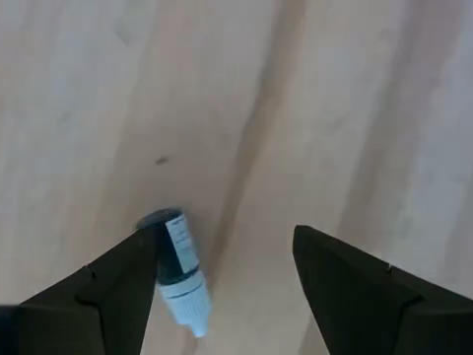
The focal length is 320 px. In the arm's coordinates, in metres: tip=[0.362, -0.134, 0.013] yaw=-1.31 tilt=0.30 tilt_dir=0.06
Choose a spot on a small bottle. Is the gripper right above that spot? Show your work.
Small bottle: at (175, 268)
Going straight down, the gripper lands at: (218, 227)
Offset right in the image ≈ -0.016 m
Offset up in the image ≈ -0.010 m
Image right, in the arm's axes = (cos(yaw), sin(yaw)) = (cos(-1.31), sin(-1.31)) = (0.258, -0.966)
Image up, in the arm's axes = (-sin(yaw), cos(yaw)) = (0.966, 0.258)
Move = offset right × image right + offset up × image up = -0.016 × (0.258, -0.966) + (-0.010) × (0.966, 0.258) = (-0.014, 0.013) m
Goal = tip + move = (0.362, -0.134) + (-0.014, 0.013) = (0.348, -0.121) m
Length of the move = √((-0.014)² + 0.013²) = 0.019 m
Lined up (within 0.02 m)? 0.019 < 0.02, so yes
